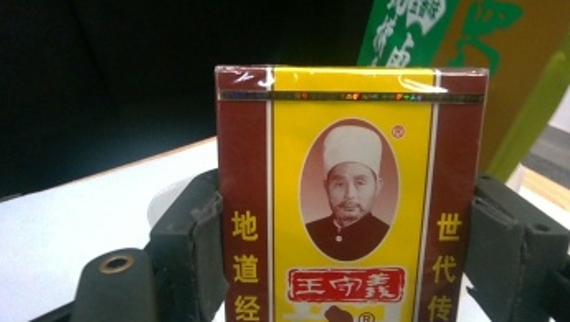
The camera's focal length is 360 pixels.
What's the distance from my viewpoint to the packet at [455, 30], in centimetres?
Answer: 15.1
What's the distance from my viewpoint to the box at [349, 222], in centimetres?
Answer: 8.3
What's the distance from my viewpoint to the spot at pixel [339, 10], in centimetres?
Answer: 137.1
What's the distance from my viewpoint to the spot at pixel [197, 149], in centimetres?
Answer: 46.6
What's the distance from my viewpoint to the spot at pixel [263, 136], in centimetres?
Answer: 8.0
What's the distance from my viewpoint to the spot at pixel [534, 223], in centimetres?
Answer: 6.6
